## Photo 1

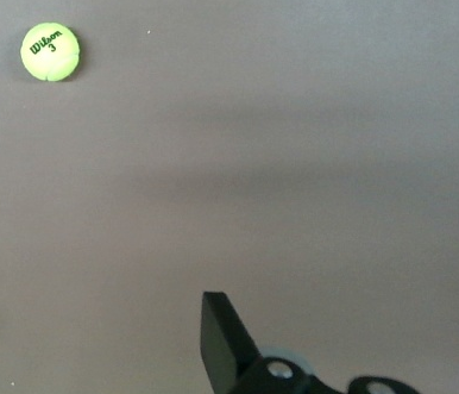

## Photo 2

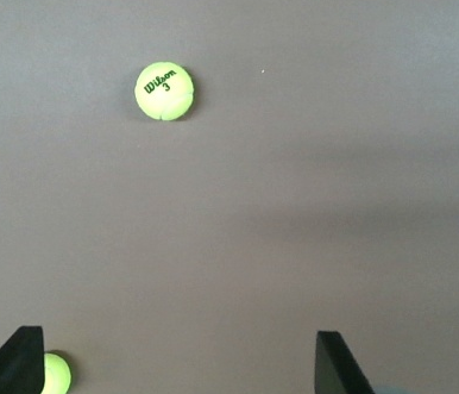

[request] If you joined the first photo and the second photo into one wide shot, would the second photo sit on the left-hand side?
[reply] Yes
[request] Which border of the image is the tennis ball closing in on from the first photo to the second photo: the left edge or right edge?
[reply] Right edge
